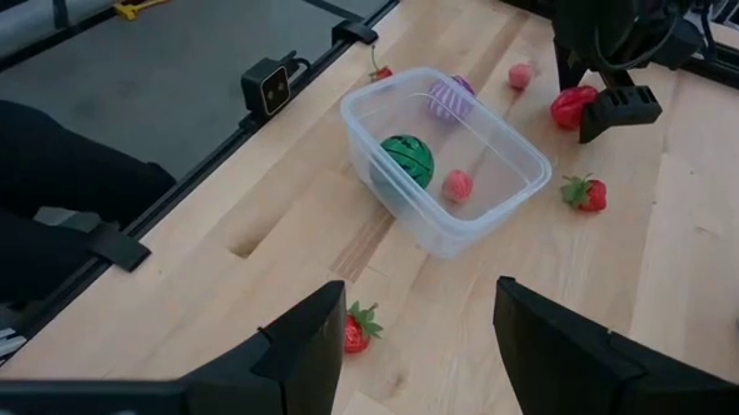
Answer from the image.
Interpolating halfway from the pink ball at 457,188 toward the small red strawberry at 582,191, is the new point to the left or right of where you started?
right
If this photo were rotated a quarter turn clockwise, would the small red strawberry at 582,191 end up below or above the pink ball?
below
